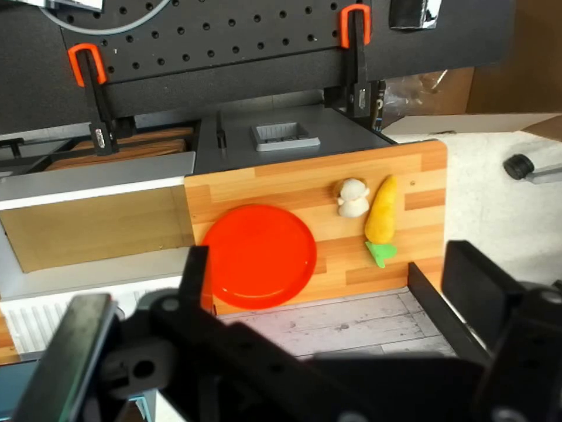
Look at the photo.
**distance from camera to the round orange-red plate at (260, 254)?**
69.1 cm

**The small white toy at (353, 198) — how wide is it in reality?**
4.3 cm

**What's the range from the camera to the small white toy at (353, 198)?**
62.8 cm

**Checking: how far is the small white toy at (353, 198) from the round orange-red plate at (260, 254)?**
17.3 cm

